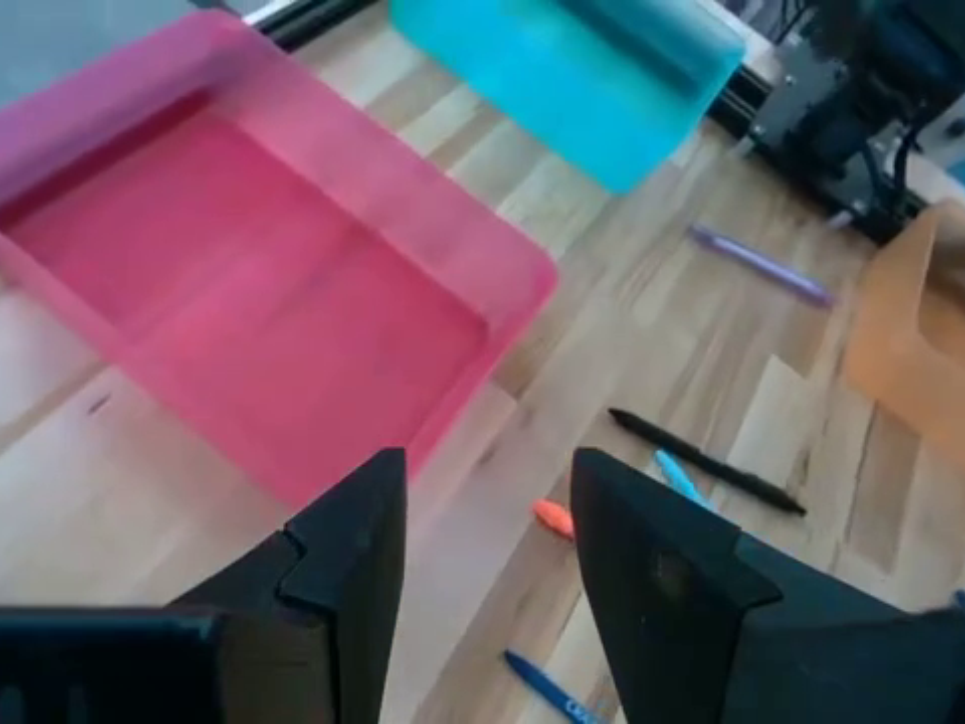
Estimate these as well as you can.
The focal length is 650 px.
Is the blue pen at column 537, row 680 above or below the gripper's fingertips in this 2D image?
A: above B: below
B
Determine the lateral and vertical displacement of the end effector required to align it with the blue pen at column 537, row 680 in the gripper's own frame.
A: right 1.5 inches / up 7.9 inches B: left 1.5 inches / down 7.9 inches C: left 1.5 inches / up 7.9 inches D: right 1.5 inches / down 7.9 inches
D
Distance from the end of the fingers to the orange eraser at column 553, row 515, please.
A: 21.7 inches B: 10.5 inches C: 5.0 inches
B
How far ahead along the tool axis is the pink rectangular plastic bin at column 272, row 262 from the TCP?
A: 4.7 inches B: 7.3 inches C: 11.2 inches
C
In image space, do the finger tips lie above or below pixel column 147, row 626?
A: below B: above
B
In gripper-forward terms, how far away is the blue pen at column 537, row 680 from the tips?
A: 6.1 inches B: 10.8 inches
A
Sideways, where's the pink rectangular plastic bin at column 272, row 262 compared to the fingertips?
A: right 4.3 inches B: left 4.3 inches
B
